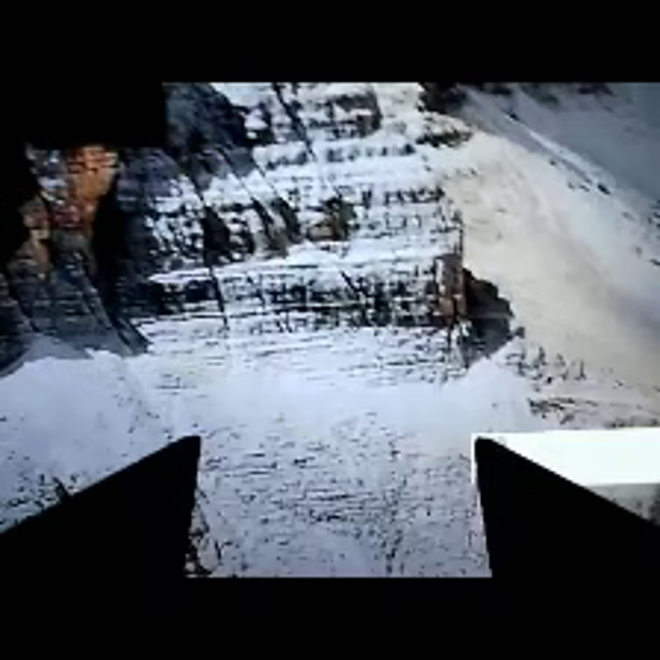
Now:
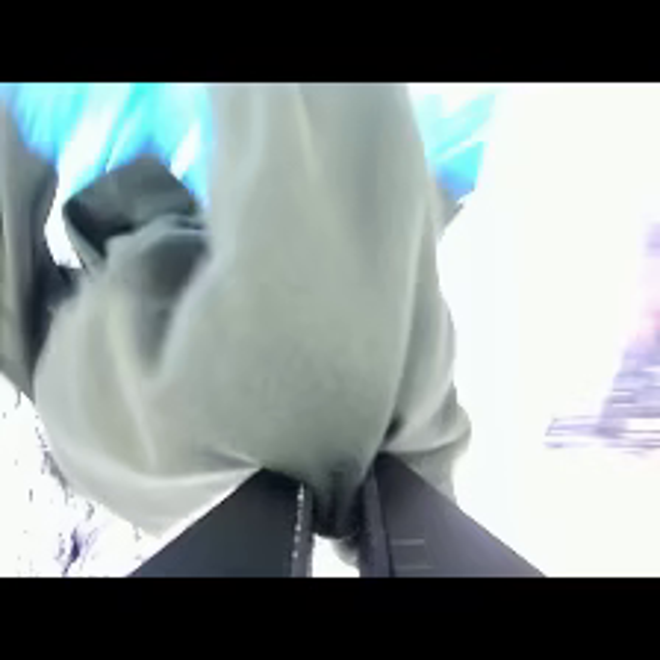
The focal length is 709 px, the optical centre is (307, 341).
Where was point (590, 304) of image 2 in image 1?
out of view
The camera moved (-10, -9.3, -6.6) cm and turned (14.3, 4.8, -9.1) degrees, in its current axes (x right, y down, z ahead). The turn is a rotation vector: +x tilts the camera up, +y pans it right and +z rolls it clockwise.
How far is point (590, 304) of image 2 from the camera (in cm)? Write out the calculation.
Match in image 1: out of view, so can't triangulate
Depth by eye: about 41.1 cm
